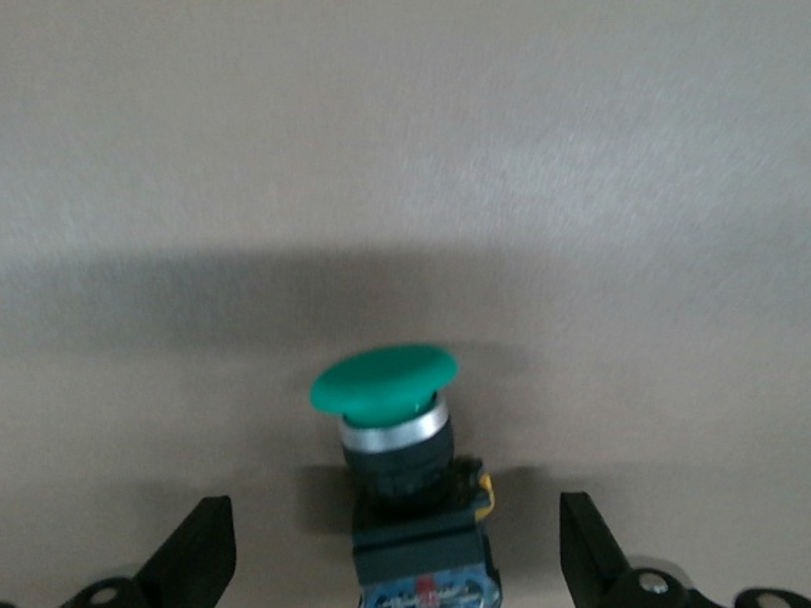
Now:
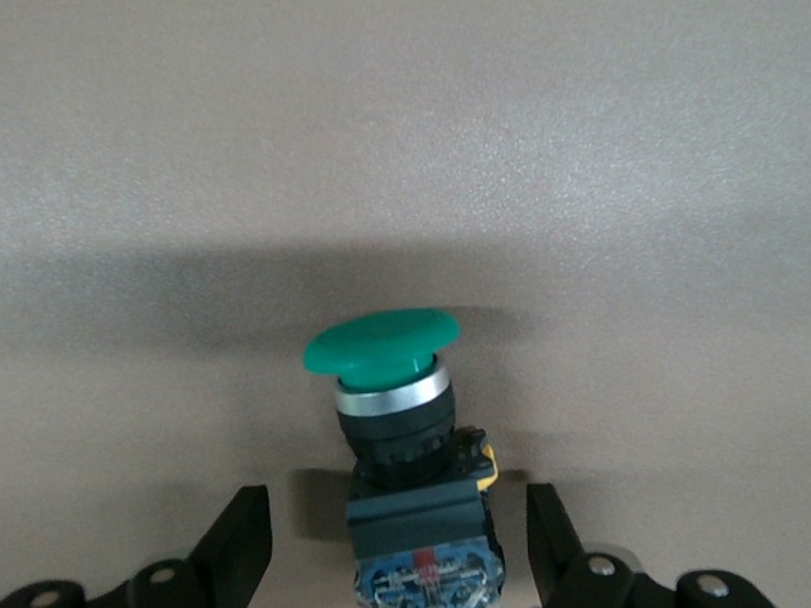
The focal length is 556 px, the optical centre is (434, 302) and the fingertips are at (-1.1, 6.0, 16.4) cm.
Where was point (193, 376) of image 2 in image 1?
[186, 377]
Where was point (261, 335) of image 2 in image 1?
[256, 337]
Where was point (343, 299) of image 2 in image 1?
[342, 305]
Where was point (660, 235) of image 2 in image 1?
[660, 241]
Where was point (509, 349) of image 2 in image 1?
[510, 359]
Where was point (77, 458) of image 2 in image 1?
[71, 456]
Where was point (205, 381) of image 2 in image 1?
[198, 381]
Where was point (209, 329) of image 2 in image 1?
[202, 332]
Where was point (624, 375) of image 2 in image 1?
[624, 377]
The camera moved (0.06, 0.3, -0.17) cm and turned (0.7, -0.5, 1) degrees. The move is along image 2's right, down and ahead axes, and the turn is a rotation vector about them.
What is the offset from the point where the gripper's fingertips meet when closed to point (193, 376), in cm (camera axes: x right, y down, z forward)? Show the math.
Match in image 1: (186, 377)
Lens distortion: small
With the camera's turn undone = (186, 377) rotated by (-0.7, 0.5, -1) degrees = (193, 388)
Disparity in y = 388 - 376 = 12 px
Pixels from centre = 388 - 302 = 86 px
Depth = (focal length · move down - pixels from centre · move ahead) / disparity = (556 · 0.3 - 86 · (-0.17)) / 12 = (166.8 - (-14.62)) / 12 = 181.42 / 12 = 15.1 cm
Right of the camera = (x - centre x) · depth / focal length = (193 - 434) · 15.1 / 556 = -6.5 cm
Down from the camera = (y - centre y) · depth / focal length = (376 - 302) · 15.1 / 556 = 2.0 cm
From the fingertips = (right, down, depth) - fingertips = (-6.5, 2.0, 15.1) - (-1.1, 6.0, 16.4) = (-5.4, -4.0, -1.3) cm
If I closed now, would that point be between the fingertips? no
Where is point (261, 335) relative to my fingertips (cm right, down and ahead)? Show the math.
Match in image 1: (256, 337)
Lens distortion: small
With the camera's turn undone = (256, 337) rotated by (-0.7, 0.5, -1) degrees = (262, 347)
Disparity in y = 347 - 335 = 12 px
Pixels from centre = 347 - 302 = 45 px
Depth = (focal length · move down - pixels from centre · move ahead) / disparity = (556 · 0.3 - 45 · (-0.17)) / 12 = (166.8 - (-7.65)) / 12 = 174.45 / 12 = 14.5 cm
Right of the camera = (x - centre x) · depth / focal length = (261 - 434) · 14.5 / 556 = -4.5 cm
Down from the camera = (y - centre y) · depth / focal length = (335 - 302) · 14.5 / 556 = 0.9 cm
From the fingertips = (right, down, depth) - fingertips = (-4.5, 0.9, 14.5) - (-1.1, 6.0, 16.4) = (-3.4, -5.1, -1.9) cm
If I closed now, would that point be between the fingertips? no
